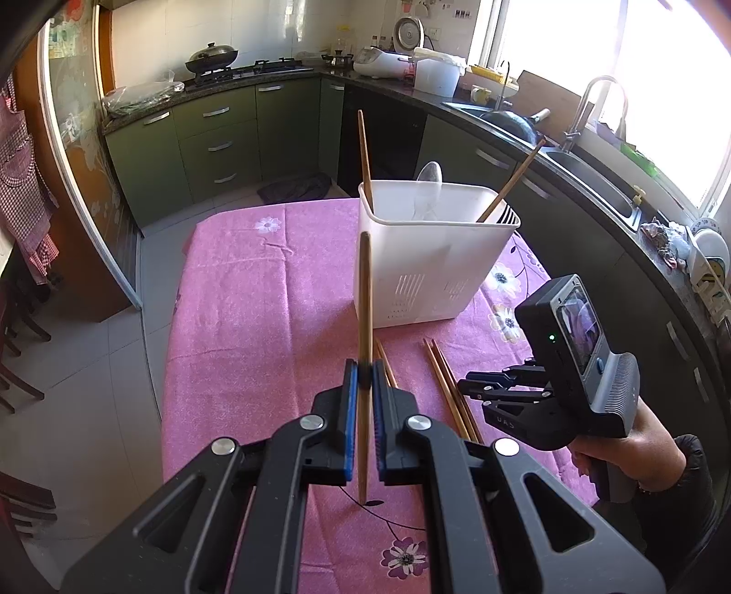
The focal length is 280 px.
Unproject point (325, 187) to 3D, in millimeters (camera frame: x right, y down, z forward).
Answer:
(-248, -750, 1763)

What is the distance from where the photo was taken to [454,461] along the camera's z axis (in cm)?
6.3

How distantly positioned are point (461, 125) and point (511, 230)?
0.773 meters

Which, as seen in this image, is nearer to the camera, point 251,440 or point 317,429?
point 317,429

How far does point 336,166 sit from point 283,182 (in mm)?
415

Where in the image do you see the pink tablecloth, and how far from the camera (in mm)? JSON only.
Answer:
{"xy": [256, 320], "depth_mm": 317}

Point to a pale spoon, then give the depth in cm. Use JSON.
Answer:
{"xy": [427, 188], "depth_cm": 24.5}

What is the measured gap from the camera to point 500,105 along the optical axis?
3.087 feet

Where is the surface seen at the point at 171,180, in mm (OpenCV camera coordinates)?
(-1110, -691, 1243)

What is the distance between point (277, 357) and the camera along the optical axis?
29.2 cm

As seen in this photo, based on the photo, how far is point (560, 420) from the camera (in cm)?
14.2

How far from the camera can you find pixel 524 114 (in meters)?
0.900

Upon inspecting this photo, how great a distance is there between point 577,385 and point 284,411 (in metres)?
0.254

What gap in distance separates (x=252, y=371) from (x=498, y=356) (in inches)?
11.47

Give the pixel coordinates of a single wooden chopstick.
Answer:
(364,311)

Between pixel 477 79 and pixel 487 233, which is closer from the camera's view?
pixel 487 233

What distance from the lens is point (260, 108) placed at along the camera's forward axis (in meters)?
1.242

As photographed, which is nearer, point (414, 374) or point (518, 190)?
point (414, 374)

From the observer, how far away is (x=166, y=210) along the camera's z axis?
53.57 inches

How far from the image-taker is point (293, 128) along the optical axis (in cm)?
146.9
